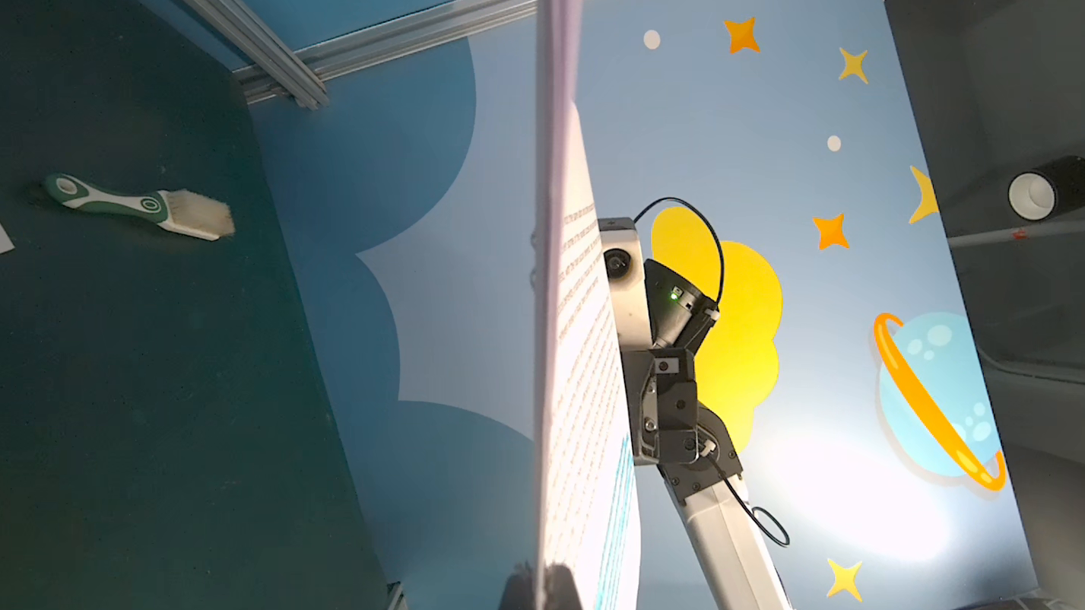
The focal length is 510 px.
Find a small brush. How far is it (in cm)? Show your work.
Position in the image: (193, 216)
Edges: (44, 180), (234, 223)
Apparent size = √((234 − 44)² + (223 − 180)²) = 195 px
Actual size ≈ 16.5 cm
Distance = focal length × actual size / apparent size = 510 × 16.5 / 195 = 43.2 cm
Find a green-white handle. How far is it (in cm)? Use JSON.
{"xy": [77, 194], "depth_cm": 36.1}
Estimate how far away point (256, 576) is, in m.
0.459
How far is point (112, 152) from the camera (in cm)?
42.4
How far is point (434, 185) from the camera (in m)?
0.732
